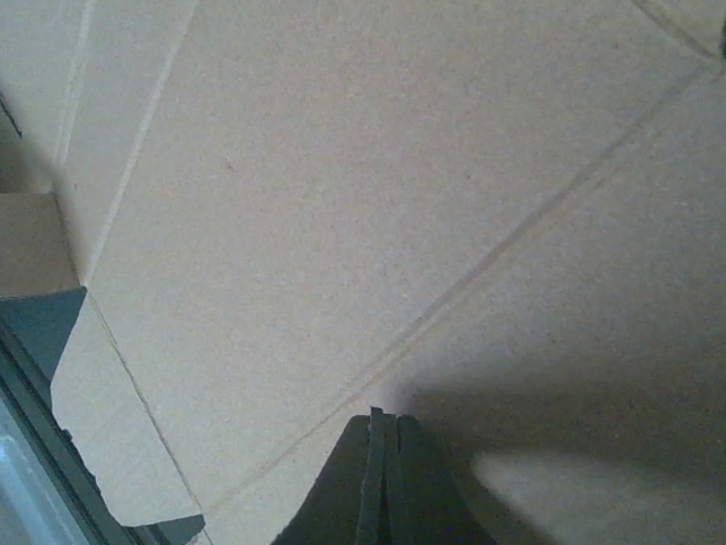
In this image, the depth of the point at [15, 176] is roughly 0.23 m.
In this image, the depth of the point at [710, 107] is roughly 0.06 m.
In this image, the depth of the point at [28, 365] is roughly 0.28 m.
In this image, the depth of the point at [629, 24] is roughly 0.06 m.
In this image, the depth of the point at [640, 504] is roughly 0.07 m.
